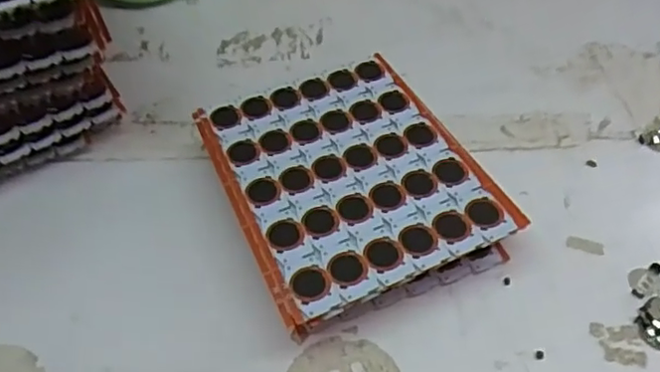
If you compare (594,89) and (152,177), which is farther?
(594,89)

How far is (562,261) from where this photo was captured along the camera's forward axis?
0.316m

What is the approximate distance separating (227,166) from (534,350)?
0.583ft

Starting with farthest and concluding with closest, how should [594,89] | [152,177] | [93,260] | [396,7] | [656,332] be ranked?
[396,7]
[594,89]
[152,177]
[93,260]
[656,332]

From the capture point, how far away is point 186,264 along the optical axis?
0.327 metres

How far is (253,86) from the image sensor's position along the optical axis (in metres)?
0.421

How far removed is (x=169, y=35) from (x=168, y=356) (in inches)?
10.54

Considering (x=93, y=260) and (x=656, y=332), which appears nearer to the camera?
(x=656, y=332)

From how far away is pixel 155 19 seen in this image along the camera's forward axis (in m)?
0.481

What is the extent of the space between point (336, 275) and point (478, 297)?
0.081 m

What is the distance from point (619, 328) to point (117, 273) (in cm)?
25.6

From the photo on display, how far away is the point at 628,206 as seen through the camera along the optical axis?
0.336m

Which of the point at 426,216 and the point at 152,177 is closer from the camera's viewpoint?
the point at 426,216

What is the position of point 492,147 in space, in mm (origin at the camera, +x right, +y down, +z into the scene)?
(100, -24, 372)

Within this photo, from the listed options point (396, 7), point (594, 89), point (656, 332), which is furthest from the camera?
point (396, 7)

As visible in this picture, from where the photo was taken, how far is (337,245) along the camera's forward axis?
282 millimetres

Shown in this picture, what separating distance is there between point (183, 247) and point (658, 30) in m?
0.372

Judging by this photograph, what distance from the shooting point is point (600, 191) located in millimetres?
346

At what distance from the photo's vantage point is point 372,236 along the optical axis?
0.284 m

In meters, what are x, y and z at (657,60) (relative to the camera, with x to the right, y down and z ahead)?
(0.229, -0.088, 0.421)

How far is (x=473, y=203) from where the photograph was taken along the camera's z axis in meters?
0.295

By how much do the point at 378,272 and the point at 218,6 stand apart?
0.304 m

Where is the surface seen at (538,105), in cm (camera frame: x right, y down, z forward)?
(13.7, -5.3, 39.6)
